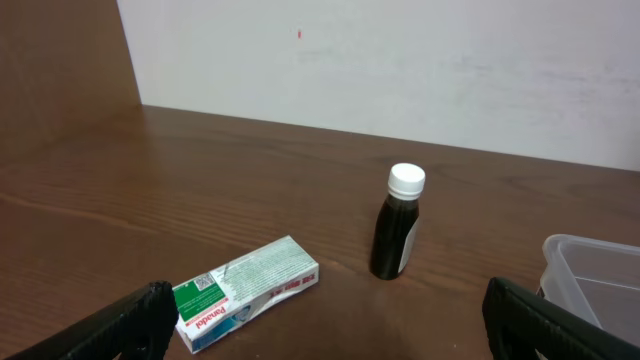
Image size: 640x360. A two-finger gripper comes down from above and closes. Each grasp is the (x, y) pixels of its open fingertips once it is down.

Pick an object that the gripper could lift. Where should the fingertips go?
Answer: [[373, 196], [431, 208]]

